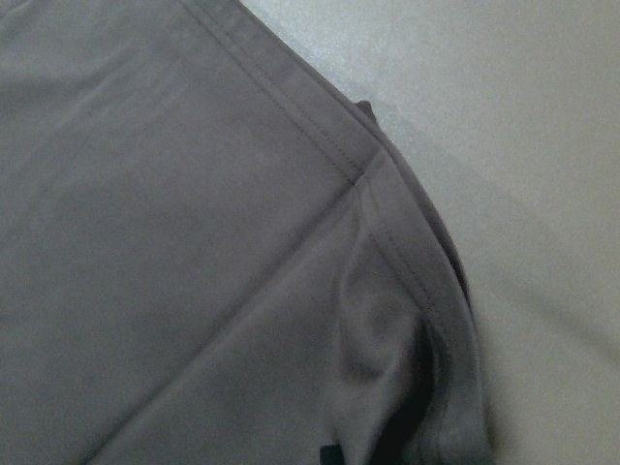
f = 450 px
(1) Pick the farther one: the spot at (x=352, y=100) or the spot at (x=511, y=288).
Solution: The spot at (x=352, y=100) lies farther out.
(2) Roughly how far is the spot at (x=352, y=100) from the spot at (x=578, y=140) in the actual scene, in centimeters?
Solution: Just about 10 cm.
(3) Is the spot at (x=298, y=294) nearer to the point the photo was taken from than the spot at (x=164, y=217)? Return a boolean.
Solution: true
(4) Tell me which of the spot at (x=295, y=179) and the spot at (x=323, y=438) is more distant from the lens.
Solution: The farther one is the spot at (x=295, y=179).
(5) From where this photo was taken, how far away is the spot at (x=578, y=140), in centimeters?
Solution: Somewhere near 18 cm.
